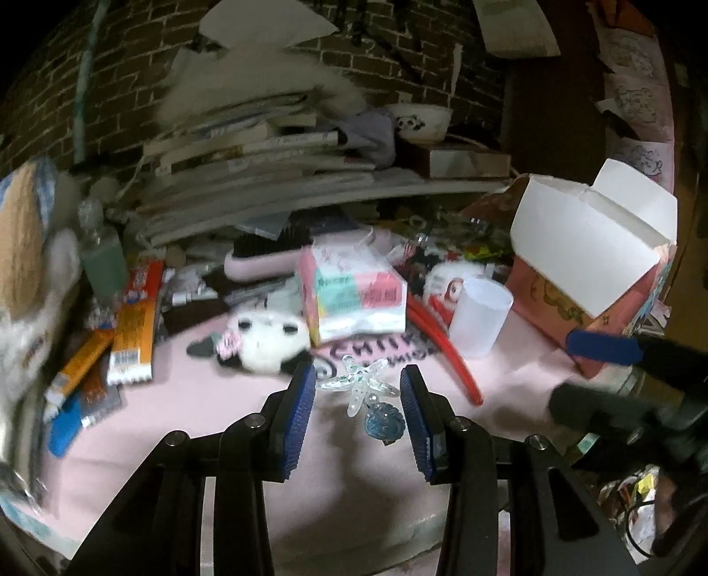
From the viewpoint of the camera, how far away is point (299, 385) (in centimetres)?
9.8

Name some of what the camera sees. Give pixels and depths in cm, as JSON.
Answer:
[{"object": "table mat", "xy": [213, 426], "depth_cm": 13.6}, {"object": "glittery blue charm", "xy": [384, 424], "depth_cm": 10.9}, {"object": "starfish hair clip", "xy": [359, 384], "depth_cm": 13.2}]

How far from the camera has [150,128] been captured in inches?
10.84

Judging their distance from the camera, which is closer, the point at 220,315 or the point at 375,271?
the point at 375,271

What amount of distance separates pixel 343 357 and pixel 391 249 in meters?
0.173

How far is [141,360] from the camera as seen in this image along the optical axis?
0.147 metres

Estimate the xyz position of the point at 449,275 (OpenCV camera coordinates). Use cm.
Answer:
(8.1, -2.2, 21.9)

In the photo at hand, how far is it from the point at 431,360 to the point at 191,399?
0.572 ft

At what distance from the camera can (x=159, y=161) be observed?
279 millimetres

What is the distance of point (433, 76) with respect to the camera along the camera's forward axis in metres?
0.533

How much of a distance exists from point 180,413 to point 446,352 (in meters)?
0.191

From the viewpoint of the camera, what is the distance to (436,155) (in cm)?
33.0

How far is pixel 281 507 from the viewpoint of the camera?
0.104 meters

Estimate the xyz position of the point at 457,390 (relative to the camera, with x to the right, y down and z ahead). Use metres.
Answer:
(0.073, 0.062, 0.174)

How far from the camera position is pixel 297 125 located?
0.333 meters

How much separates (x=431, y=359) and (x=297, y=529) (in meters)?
0.150

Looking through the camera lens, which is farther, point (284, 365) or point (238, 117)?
point (238, 117)

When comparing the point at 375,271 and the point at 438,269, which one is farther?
the point at 438,269
